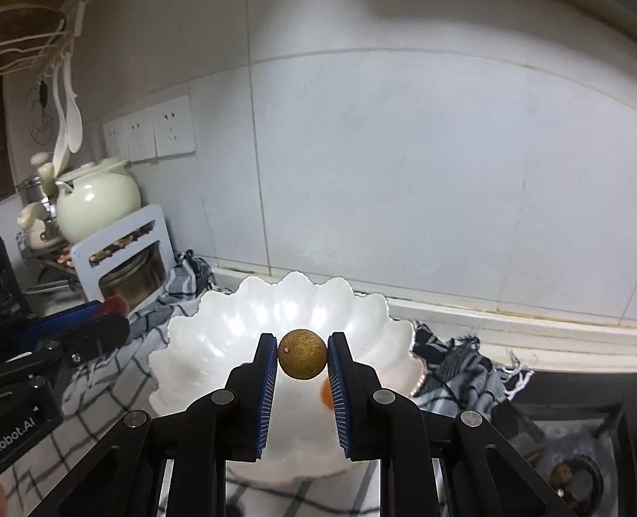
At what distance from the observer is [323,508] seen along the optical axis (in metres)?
0.183

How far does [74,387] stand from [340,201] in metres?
0.449

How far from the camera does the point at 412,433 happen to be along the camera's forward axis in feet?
0.201

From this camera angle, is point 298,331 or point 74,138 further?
point 74,138

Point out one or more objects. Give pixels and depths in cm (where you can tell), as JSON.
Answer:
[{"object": "gas burner", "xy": [573, 472]}, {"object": "tangerine", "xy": [325, 393]}, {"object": "round brown longan", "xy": [302, 353], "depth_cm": 11.2}]

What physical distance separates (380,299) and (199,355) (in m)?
0.229

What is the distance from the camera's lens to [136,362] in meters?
0.322

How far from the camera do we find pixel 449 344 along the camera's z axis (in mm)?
337

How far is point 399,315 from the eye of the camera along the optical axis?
0.383m

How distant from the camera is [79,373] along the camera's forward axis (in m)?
0.292

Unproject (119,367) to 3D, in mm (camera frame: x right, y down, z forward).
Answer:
(-267, 148, 309)

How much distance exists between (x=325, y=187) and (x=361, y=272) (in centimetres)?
12.4

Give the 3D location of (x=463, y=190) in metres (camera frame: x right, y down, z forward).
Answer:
(0.164, -0.076, 0.297)

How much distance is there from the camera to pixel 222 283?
46.6cm

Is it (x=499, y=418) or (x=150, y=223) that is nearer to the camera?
(x=499, y=418)

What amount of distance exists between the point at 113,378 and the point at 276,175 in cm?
35.1

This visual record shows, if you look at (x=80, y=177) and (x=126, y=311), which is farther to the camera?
(x=80, y=177)

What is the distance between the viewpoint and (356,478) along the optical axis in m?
0.209
